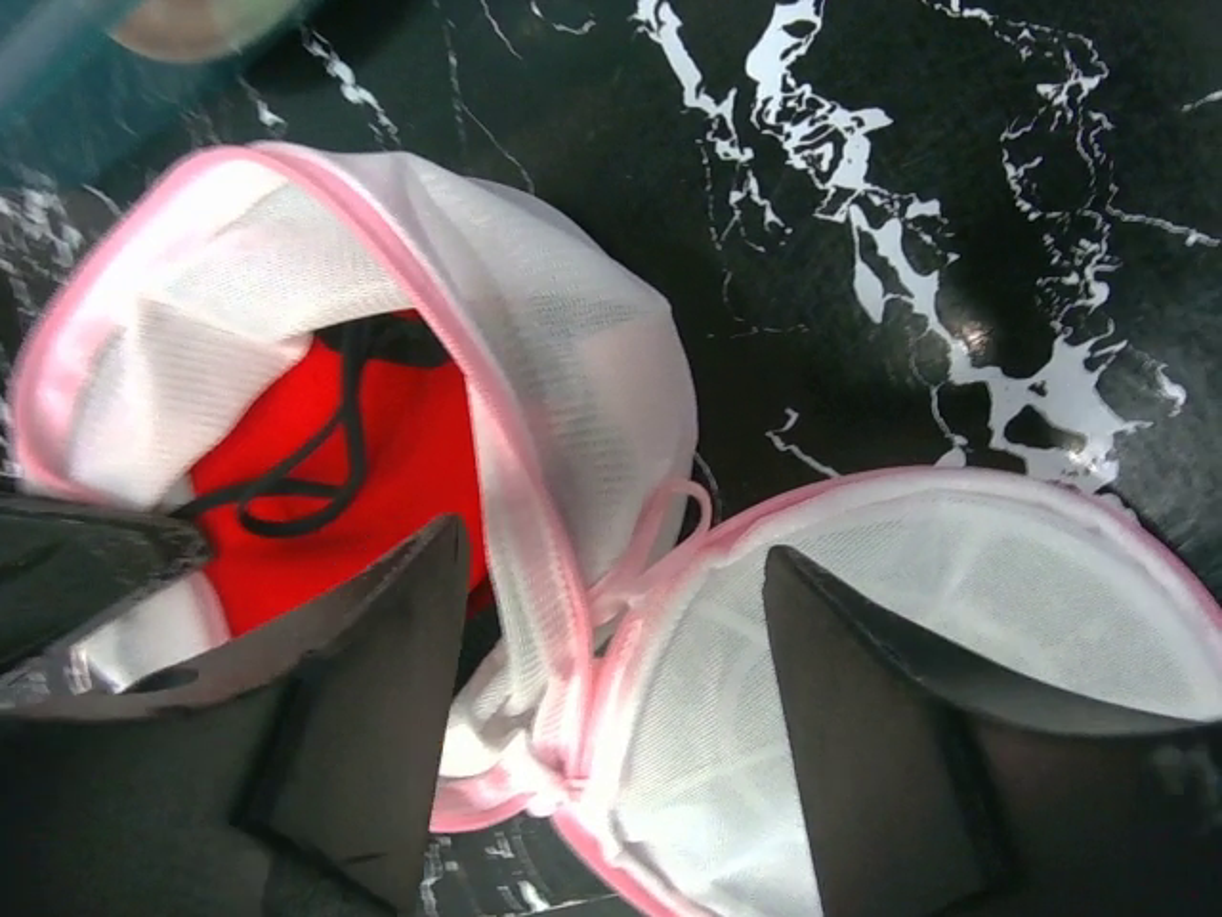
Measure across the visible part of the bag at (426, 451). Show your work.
Physical size ≈ 14.1 cm
Edges: (120, 222), (598, 579)
Apparent size = sqrt((598 - 120)^2 + (579 - 222)^2) = 597 px
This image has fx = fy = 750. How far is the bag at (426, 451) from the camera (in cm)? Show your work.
Depth = focal length * physical size / apparent size = 750 * 14.1 / 597 = 17.7 cm
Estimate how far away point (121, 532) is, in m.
0.193
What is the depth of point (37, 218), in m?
0.360
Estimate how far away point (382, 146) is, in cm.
25.7
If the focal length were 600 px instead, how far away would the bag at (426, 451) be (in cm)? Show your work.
Depth = focal length * physical size / apparent size = 600 * 14.1 / 597 = 14.2 cm
